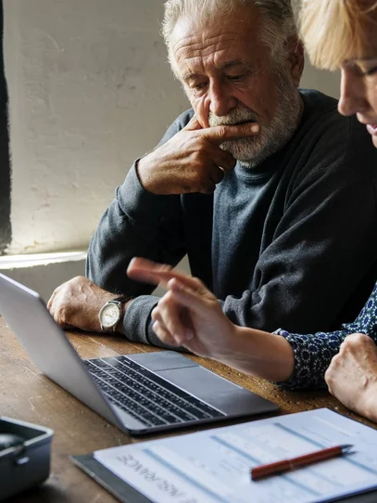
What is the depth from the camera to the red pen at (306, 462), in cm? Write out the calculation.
Edge pixels: (250, 475), (352, 446)
Physical size across the view ≈ 12.0 cm
Apparent size = √((352 − 250)² + (475 − 446)²) = 106 px
Focal length ≈ 780 px
Depth = focal length × physical size ÷ apparent size = 780 × 12.0 ÷ 106 = 88.3 cm
